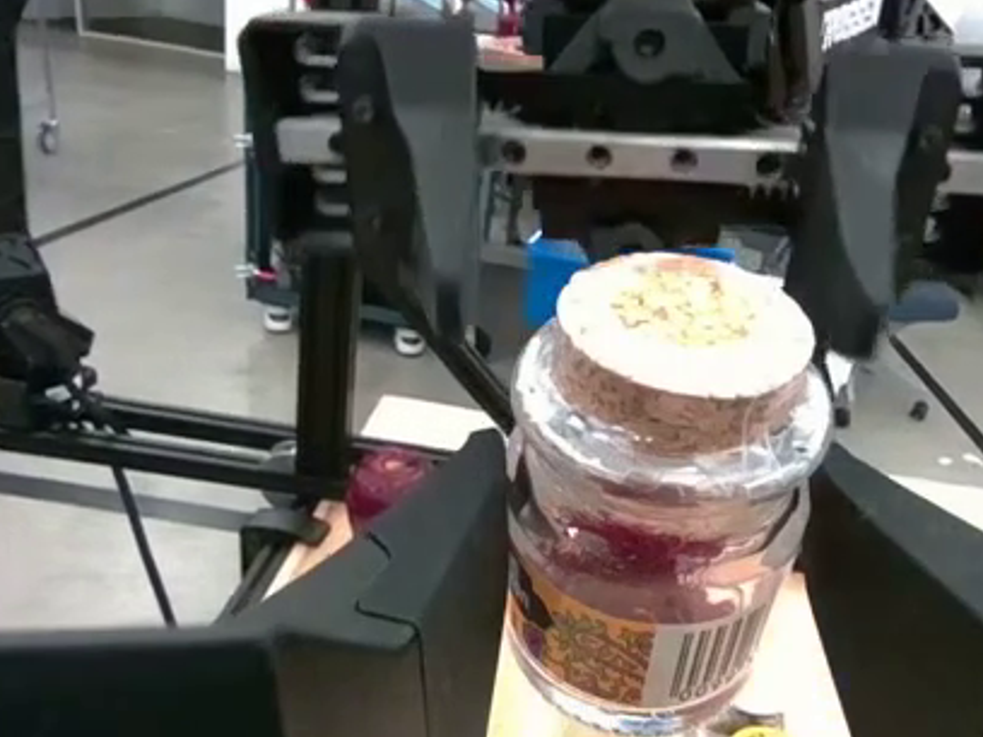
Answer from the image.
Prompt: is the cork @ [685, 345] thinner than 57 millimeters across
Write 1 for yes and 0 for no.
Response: 1

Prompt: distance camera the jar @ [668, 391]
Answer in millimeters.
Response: It's about 84 millimeters away.

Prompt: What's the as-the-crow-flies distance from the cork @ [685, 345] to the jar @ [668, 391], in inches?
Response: It's about 0.3 inches.

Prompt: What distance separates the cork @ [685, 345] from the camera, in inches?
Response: 3.6 inches from the camera.

